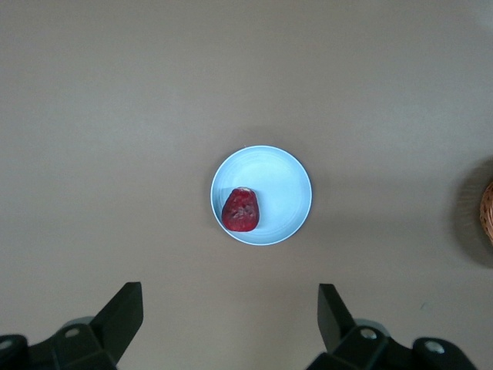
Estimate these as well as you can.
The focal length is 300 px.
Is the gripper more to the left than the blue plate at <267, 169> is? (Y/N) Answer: Y.
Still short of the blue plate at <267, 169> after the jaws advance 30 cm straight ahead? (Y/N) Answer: Y.
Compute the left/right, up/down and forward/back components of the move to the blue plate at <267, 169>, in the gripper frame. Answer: 4.7 cm to the right, then 6.0 cm up, then 44.1 cm forward.
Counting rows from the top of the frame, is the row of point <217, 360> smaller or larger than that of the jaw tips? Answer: Larger.
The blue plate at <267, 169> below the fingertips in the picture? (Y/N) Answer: N.
